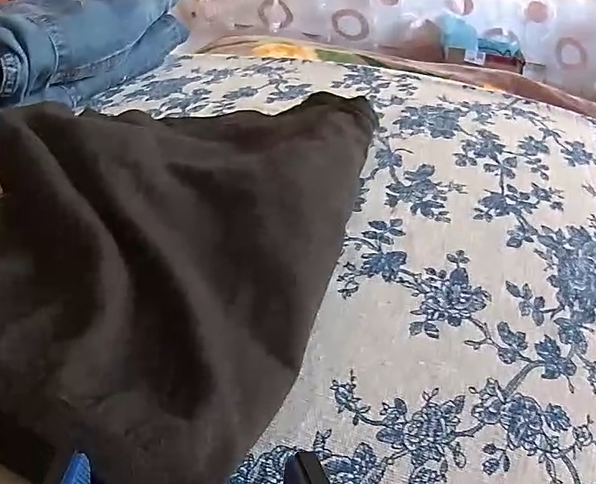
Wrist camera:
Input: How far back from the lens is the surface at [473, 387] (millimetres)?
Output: approximately 173 millimetres
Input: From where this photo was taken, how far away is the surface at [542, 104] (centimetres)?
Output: approximately 42.4 centimetres
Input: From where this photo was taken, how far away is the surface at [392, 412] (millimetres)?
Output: approximately 163 millimetres
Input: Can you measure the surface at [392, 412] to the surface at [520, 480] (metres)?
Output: approximately 0.050 metres
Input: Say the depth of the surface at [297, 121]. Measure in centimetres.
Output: approximately 29.1 centimetres
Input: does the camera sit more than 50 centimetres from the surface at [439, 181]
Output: nope
